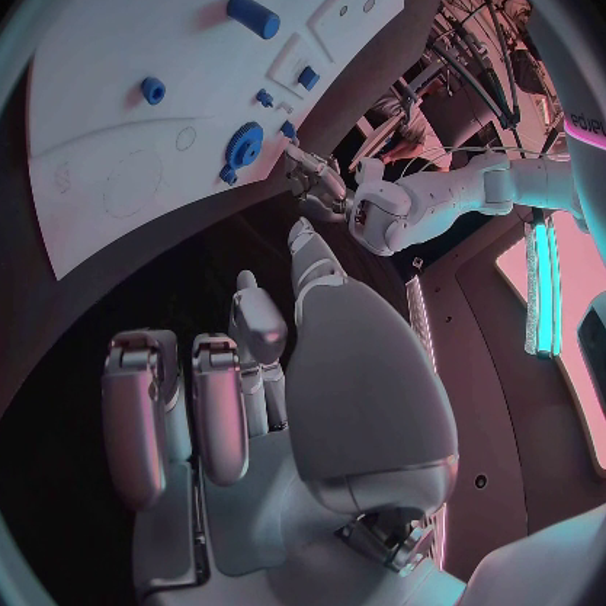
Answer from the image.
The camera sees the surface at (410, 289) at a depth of 242.1 cm.
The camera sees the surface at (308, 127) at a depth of 36.1 cm.
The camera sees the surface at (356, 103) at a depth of 42.4 cm.
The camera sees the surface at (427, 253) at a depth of 236.4 cm.
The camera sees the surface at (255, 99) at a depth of 18.3 cm.
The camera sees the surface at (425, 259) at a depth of 239.4 cm.
